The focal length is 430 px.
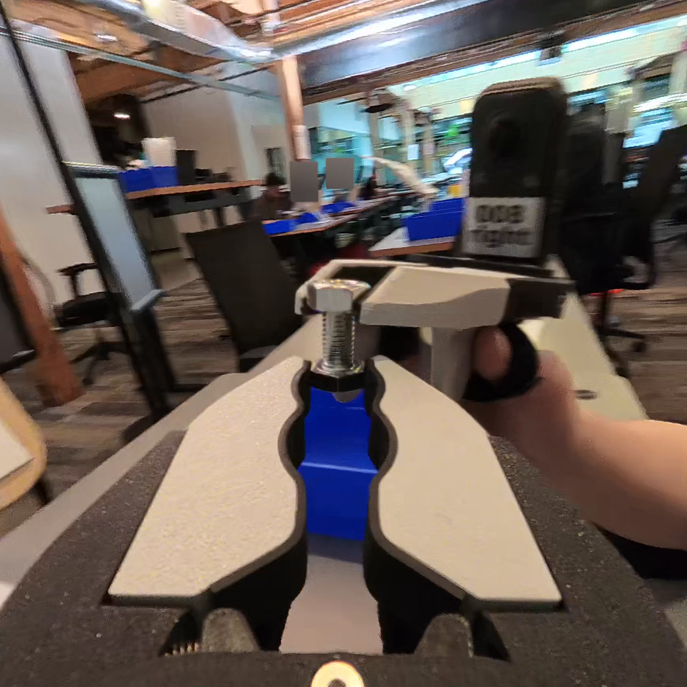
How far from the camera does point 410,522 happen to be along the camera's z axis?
2.83 inches

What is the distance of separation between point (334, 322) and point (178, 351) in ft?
12.406

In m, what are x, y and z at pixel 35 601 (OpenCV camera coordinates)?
(-0.044, 0.037, 0.058)

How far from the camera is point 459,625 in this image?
0.055 m

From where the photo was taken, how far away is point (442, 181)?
515.8 centimetres

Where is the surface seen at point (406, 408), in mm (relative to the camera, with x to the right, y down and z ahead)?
(15, 16, 103)

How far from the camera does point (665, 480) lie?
1.012ft

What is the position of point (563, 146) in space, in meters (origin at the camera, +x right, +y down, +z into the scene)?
(0.104, -0.090, 0.215)

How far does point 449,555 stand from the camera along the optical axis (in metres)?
0.066

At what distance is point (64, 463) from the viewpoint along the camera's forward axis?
2.109m

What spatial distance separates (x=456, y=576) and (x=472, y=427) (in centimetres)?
3.9

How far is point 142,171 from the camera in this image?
226.9 centimetres

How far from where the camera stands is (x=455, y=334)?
0.146 m

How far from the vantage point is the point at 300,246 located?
4648mm
